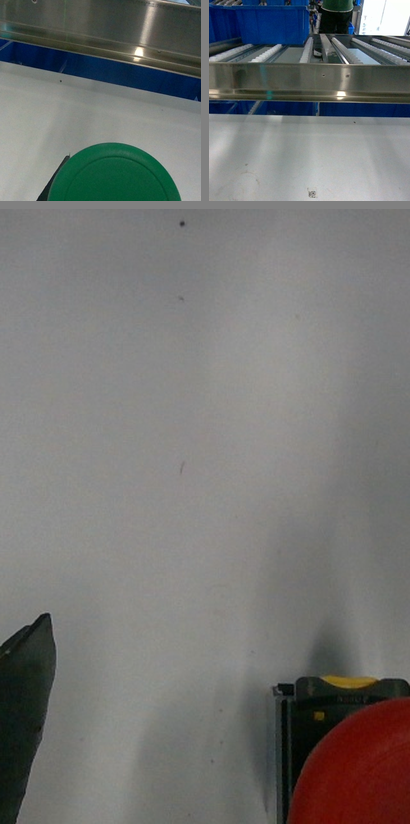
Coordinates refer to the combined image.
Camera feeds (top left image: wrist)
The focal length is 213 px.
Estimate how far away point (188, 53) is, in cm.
32.3
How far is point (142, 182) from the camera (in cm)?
6.5
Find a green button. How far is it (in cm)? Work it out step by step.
Location: (115, 193)
Opposite edges: (49, 190), (177, 190)
Span in the image = 177 - 49 = 128 px
Physical span: about 4.0 cm
Depth = focal length * physical span / span in the image = 213 * 4.0 / 128 = 6.7 cm
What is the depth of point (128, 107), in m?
0.40
